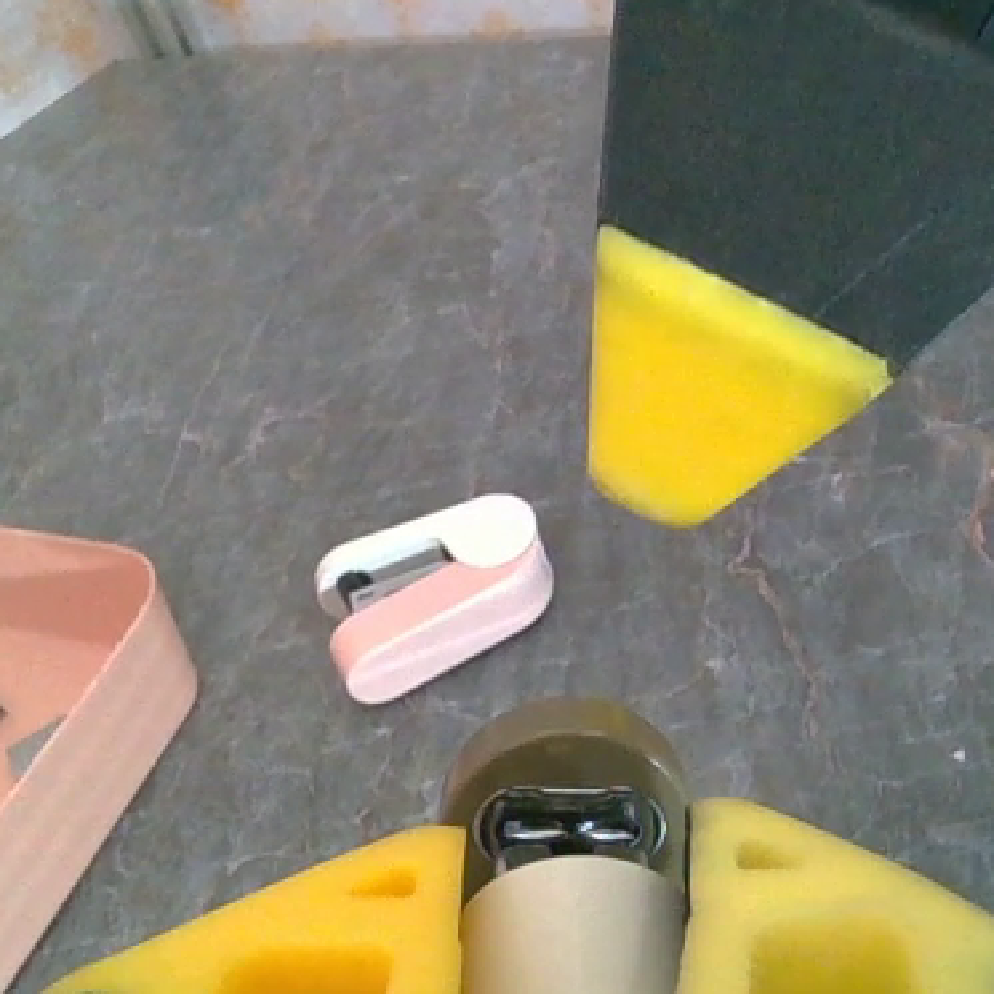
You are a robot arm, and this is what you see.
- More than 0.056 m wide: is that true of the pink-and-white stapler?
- Nope
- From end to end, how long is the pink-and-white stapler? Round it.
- ~0.06 m
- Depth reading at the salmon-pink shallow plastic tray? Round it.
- ~0.32 m
